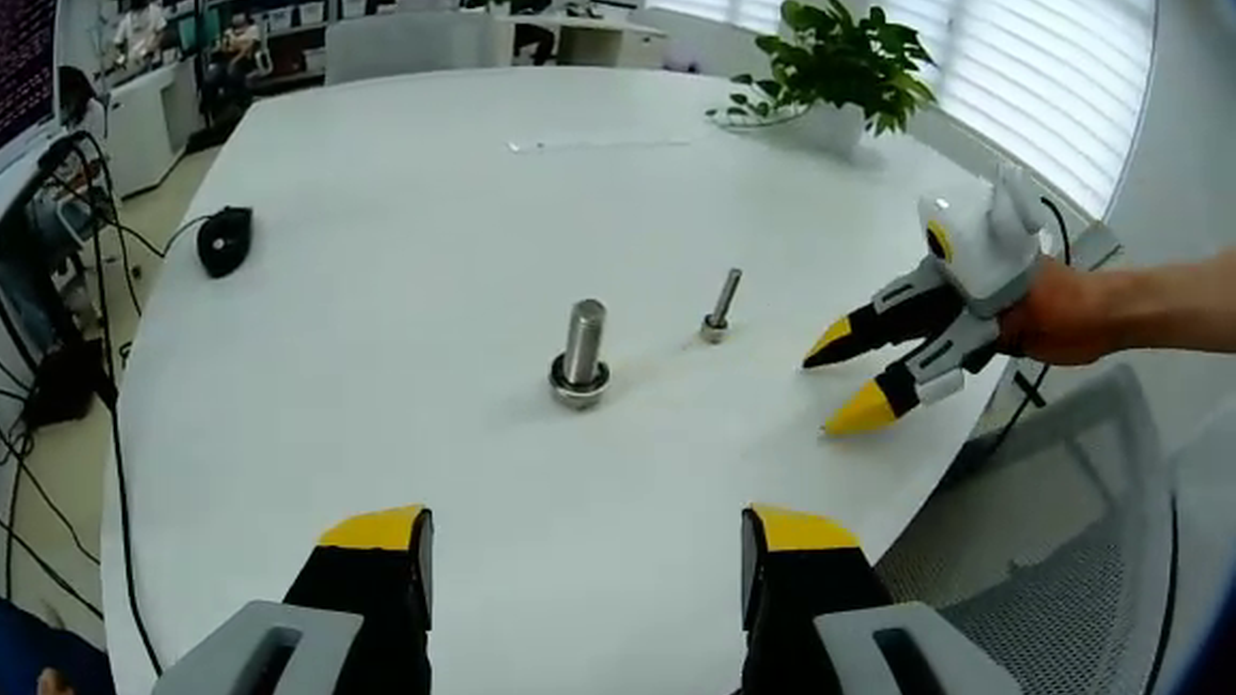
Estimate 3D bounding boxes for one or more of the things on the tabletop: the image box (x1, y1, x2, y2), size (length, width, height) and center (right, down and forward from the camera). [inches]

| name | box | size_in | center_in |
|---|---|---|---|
| large metal bolt | [550, 299, 609, 411] | [1.3, 0.9, 2.4] | [-0.7, 0.3, 10.3] |

